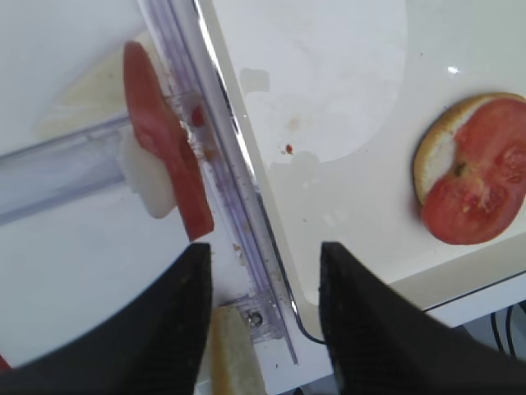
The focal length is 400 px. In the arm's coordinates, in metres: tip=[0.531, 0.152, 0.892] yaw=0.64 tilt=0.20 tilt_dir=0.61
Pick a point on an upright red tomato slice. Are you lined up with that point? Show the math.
Upright red tomato slice: pixel (188, 183)
Spot straight below the gripper: (224, 154)
Offset right in the image ≈ -0.021 m
Offset up in the image ≈ 0.008 m, ignoring height (the point only appears below the landing spot because of the viewpoint)
Image right, in the arm's axes = (cos(yaw), sin(yaw)) = (cos(0.64), sin(0.64)) = (0.802, 0.597)
Image up, in the arm's axes = (-sin(yaw), cos(yaw)) = (-0.597, 0.802)
Move = offset right · image right + offset up · image up = -0.021 · (0.802, 0.597) + 0.008 · (-0.597, 0.802) = (-0.022, -0.006) m
Goal = tip + move = (0.531, 0.152) + (-0.022, -0.006) = (0.509, 0.146) m
Distance to move = √((-0.022)² + (-0.006)²) = 0.023 m
Lined up (within 0.02 m)? 0.023 ≥ 0.02, so no
